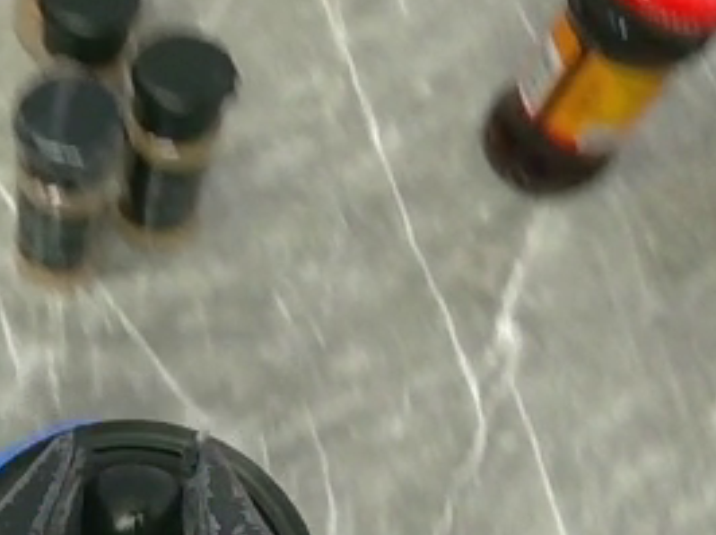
What is the depth value of the spot at pixel (685, 501)?
48.7 cm
the black-capped bottle @ (130, 525) or the spot at pixel (448, 474) nearer to camera
the black-capped bottle @ (130, 525)
How much is the distance from the black-capped bottle @ (130, 525) to the spot at pixel (65, 466)?
1.3 cm
Measure the straight-line distance from the spot at pixel (359, 168) to the spot at pixel (685, 501).
21.4 cm
The spot at pixel (65, 466) or the spot at pixel (582, 30), farther from camera?
the spot at pixel (582, 30)
What's the z-distance of the spot at pixel (709, 348) from the camera?
53.4 cm
